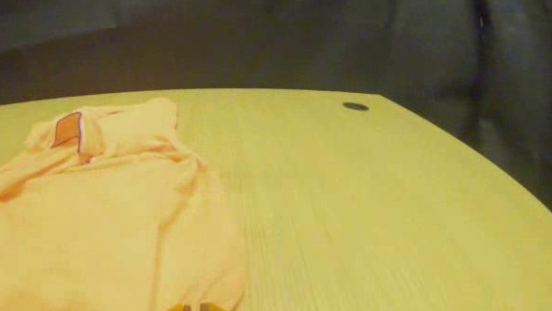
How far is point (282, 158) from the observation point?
36.6cm

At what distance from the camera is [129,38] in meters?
0.587

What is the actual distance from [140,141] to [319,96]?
0.475 m

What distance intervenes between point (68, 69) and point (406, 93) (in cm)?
86.4

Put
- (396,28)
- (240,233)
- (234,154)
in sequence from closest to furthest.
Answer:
(240,233) < (234,154) < (396,28)

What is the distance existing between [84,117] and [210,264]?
23.7cm

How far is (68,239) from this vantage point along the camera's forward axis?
0.178 meters

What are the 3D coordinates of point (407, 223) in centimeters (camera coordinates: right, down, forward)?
(13.2, 6.8, 26.7)

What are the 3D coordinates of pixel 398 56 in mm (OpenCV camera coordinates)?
(337, -290, 711)

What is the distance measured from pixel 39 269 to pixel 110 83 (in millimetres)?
608

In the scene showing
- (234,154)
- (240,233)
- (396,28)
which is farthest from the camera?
(396,28)

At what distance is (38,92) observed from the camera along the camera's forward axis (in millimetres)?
587

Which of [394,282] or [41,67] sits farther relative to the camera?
[41,67]

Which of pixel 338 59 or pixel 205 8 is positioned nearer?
pixel 205 8

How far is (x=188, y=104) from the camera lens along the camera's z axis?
0.551m

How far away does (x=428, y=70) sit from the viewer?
27.86 inches

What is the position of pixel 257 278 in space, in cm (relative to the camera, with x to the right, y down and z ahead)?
(-0.9, 9.4, 19.0)

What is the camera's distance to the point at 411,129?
53.4 centimetres

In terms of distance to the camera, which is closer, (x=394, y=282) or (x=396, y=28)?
(x=394, y=282)

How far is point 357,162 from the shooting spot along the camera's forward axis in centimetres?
37.6

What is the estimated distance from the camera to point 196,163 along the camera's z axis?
29.8cm

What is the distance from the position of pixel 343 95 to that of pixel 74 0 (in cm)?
69.8

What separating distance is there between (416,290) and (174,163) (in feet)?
0.844
